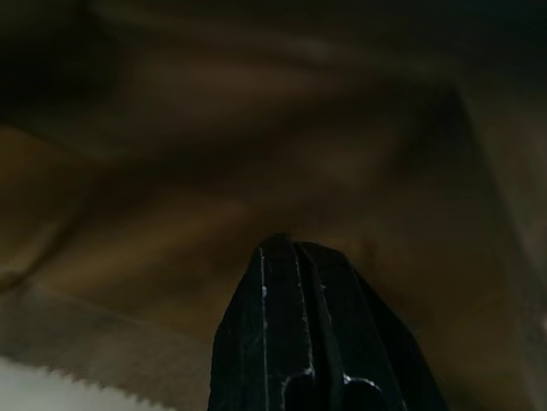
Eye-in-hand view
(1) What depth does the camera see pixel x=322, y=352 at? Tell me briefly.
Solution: It's about 0.062 metres away.
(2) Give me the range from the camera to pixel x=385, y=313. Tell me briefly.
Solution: 0.073 metres from the camera.
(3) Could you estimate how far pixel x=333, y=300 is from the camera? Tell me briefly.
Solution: Close to 0.069 metres.
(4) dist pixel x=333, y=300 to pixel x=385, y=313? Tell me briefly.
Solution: Roughly 0.010 metres.
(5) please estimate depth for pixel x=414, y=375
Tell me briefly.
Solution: The camera is 0.064 metres from pixel x=414, y=375.
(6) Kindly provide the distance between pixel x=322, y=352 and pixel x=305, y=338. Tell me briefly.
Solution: ~0.003 metres
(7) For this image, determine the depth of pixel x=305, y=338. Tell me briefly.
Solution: About 0.061 metres from the camera.
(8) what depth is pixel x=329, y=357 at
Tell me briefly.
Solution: The camera is 0.061 metres from pixel x=329, y=357.
